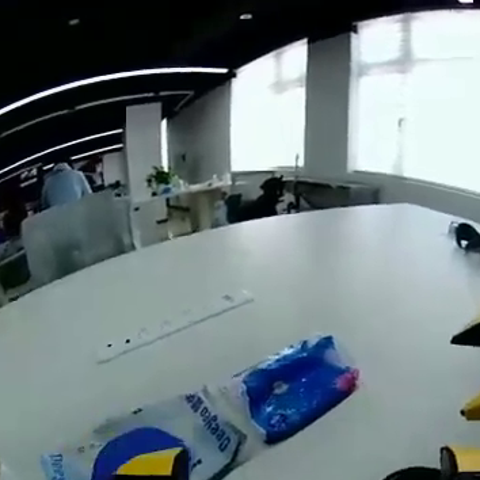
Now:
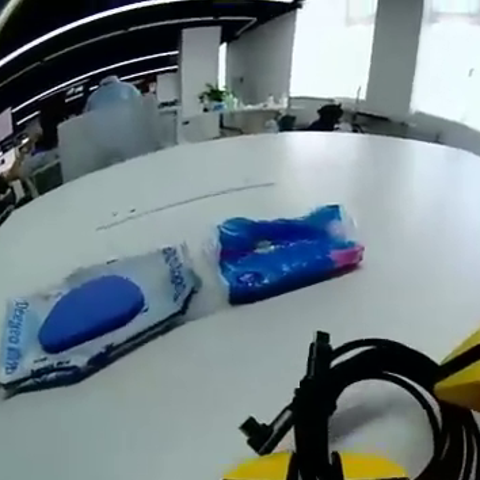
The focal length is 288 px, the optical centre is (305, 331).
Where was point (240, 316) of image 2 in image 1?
[279, 455]
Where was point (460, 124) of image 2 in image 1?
[397, 176]
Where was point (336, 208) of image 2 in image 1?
[329, 339]
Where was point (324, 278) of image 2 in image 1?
[335, 404]
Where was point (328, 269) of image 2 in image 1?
[337, 396]
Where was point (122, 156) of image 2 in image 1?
[86, 256]
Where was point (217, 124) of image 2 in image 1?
[164, 204]
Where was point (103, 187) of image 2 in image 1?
[81, 302]
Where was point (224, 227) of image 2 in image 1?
[246, 381]
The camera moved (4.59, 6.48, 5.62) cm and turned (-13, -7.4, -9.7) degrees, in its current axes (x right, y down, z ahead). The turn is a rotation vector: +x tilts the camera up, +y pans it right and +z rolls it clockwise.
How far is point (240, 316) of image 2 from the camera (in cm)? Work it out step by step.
In image 1: (279, 455)
Lens distortion: too large to triangulate
Depth by eye: about 21.7 cm
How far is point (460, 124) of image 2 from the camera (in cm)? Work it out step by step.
In image 1: (397, 176)
Lens distortion: too large to triangulate
Depth by eye: about 160.9 cm
